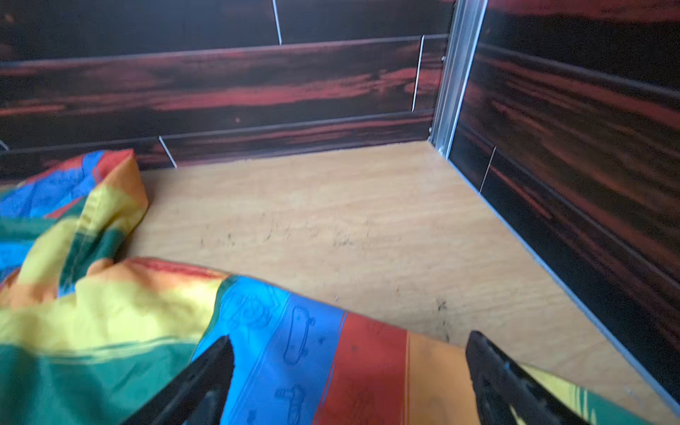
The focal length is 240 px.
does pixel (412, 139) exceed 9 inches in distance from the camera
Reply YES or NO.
YES.
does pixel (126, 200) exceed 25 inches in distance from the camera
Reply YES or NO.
NO.
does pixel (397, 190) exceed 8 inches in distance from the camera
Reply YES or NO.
YES.
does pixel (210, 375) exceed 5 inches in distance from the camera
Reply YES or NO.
NO.
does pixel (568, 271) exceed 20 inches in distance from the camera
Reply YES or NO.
NO.
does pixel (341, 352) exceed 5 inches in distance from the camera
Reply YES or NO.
YES.
